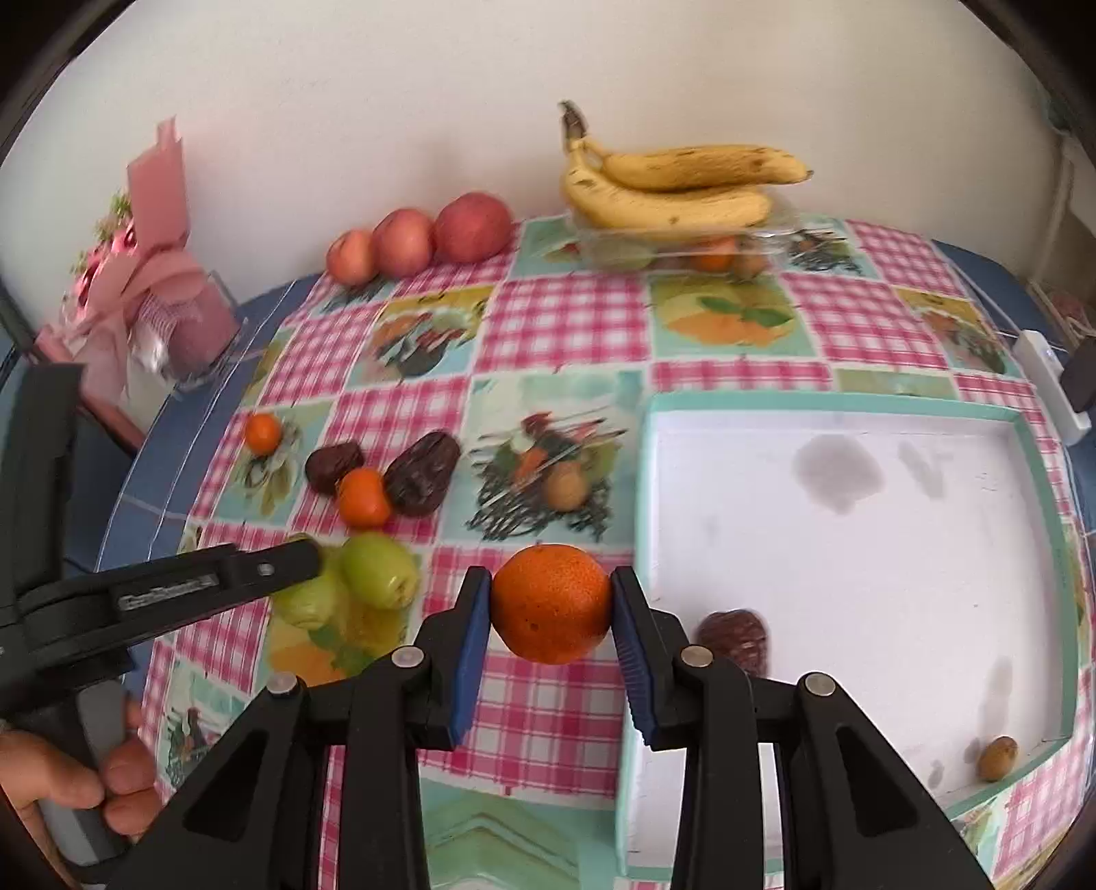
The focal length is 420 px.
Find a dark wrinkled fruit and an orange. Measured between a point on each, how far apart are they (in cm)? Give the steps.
Dark wrinkled fruit: at (416, 480), depth ≈ 22.4 cm
Orange: at (549, 594), depth ≈ 10.6 cm
Difference across the image ≈ 7.7 cm
Depth difference = 22.4 − 10.6 = 11.8 cm
Total distance = √(difference across the image² + depth difference²) = √(7.7² + 11.8²) = 14.1 cm
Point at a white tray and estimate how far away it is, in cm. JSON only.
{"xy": [892, 536], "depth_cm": 17.0}
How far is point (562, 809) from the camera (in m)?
0.147
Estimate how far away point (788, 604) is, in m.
0.171
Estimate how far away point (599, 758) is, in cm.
15.8
